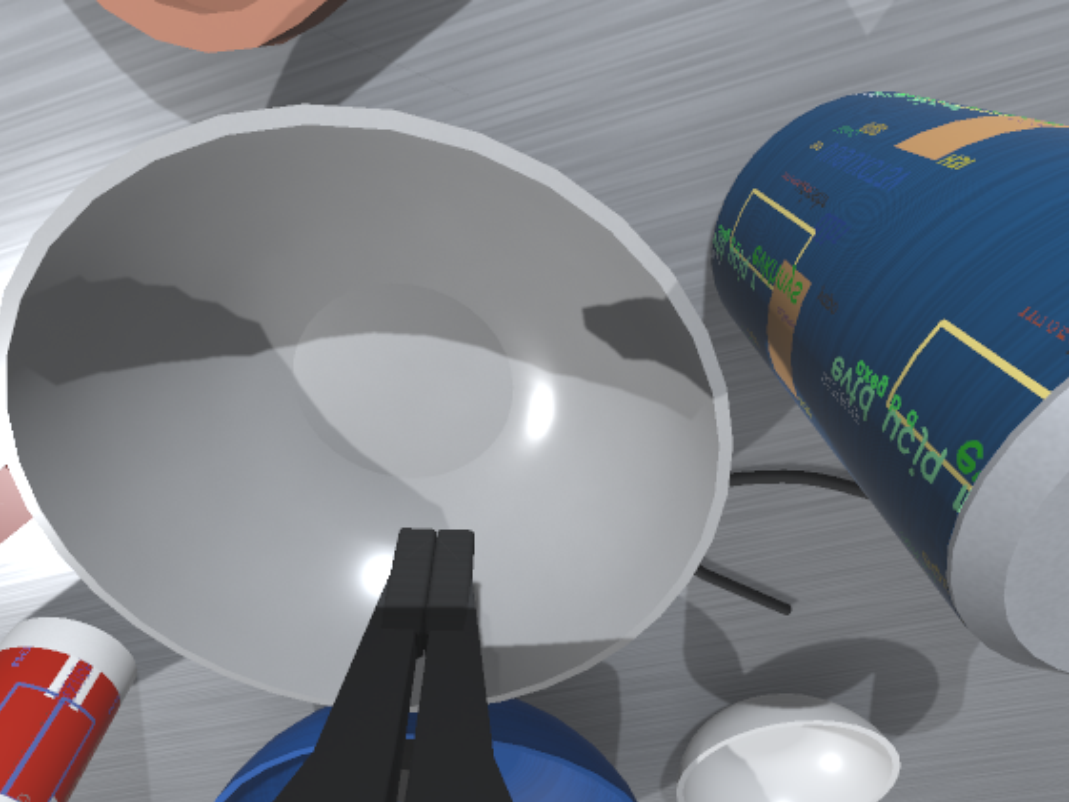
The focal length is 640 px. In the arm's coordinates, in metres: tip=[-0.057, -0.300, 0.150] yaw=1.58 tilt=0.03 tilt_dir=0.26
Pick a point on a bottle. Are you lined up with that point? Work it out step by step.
Bottle: pixel (2, 766)
Spot straight below the gripper: (455, 395)
Gap right in the image ≈ -0.148 m
Gap up in the image ≈ -0.117 m
Image right, in the arm's axes = (cos(yaw), sin(yaw)) = (cos(1.58), sin(1.58)) = (-0.009, 1.000)
Image up, in the arm's axes = (-sin(yaw), cos(yaw)) = (-1.000, -0.009)
Move = gap right × image right + gap up × image up = -0.148 × (-0.009, 1.000) + (-0.117) × (-1.000, -0.009) = (0.118, -0.147) m
Target = tip + move = (-0.057, -0.300) + (0.118, -0.147) = (0.061, -0.447) m
Length of the move = √(0.118² + (-0.147)²) = 0.189 m
Lined up (within 0.02 m)? 0.189 ≥ 0.02, so no
